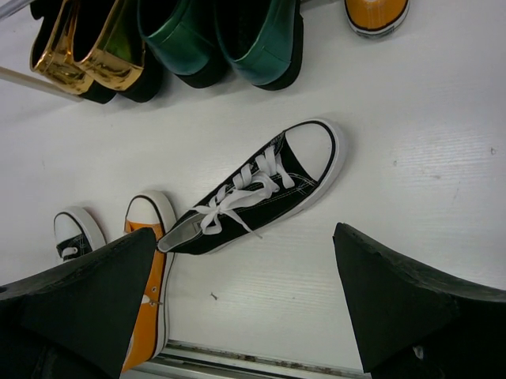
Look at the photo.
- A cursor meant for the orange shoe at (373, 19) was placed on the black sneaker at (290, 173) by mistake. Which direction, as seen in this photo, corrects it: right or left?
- right
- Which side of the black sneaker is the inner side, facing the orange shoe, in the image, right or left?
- right
